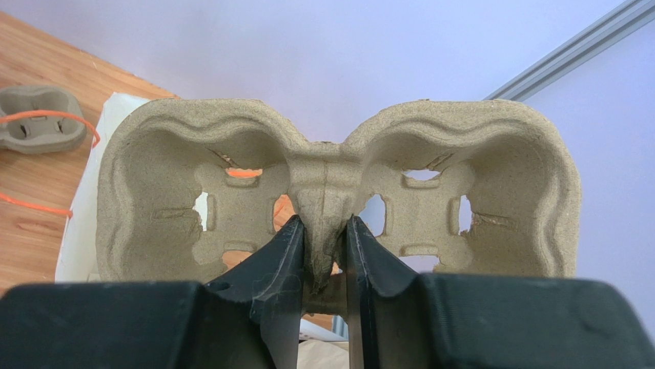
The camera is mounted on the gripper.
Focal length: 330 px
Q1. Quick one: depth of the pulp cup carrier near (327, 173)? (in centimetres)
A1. 13.0 cm

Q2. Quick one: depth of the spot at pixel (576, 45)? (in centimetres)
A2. 48.7 cm

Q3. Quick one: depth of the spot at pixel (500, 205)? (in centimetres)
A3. 16.0 cm

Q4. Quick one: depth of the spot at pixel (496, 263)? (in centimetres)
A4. 16.0 cm

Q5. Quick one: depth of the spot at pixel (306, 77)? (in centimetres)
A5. 62.5 cm

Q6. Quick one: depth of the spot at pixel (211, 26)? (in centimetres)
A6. 55.9 cm

